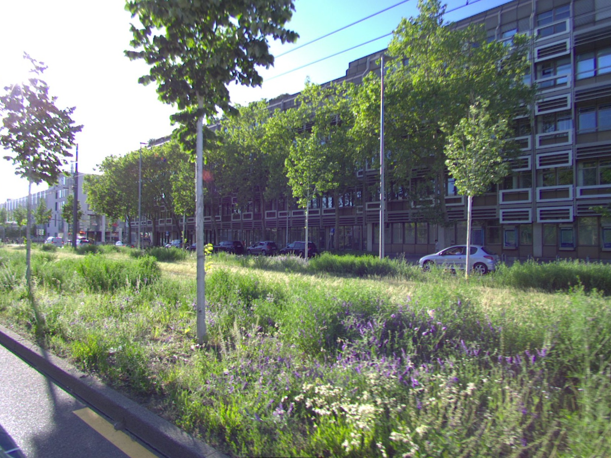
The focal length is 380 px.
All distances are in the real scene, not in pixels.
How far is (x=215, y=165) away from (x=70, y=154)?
122ft

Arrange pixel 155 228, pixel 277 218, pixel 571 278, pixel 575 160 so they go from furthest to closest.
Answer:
pixel 155 228 → pixel 277 218 → pixel 575 160 → pixel 571 278

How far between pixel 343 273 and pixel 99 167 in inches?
2660

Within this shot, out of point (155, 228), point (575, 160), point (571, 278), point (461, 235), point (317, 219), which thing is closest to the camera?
point (571, 278)

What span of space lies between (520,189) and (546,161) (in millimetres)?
2559

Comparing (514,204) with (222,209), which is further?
(222,209)

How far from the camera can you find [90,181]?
224 ft

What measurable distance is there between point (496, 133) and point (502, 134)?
30 cm

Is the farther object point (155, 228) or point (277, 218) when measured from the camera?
point (155, 228)

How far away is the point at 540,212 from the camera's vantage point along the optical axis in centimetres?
2998

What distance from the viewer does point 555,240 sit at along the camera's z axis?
100.0 feet

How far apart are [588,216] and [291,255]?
939 inches

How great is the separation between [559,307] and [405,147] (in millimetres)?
23600

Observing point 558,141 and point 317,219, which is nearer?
point 558,141

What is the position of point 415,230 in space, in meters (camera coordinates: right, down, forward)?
(10.57, 0.12, 37.42)

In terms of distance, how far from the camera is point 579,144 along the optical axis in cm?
2859

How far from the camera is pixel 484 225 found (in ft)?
135

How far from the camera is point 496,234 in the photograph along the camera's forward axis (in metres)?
40.5

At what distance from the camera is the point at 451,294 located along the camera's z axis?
8.49m

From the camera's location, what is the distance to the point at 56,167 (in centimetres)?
954

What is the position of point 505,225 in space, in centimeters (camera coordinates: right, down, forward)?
(1661, -25, 3283)

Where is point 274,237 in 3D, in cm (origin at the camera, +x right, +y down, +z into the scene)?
(-538, 144, 6477)

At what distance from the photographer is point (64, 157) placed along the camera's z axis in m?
9.72
